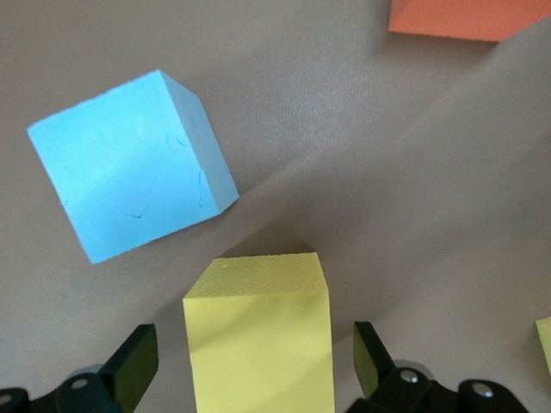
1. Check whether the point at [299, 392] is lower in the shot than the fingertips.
Yes.
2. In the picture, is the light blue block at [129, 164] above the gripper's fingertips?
Yes.
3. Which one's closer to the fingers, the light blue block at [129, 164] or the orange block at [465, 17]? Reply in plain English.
The light blue block sits closer.
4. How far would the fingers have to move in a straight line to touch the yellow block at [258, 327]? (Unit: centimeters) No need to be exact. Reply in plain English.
The yellow block at [258, 327] is 3 centimeters away.
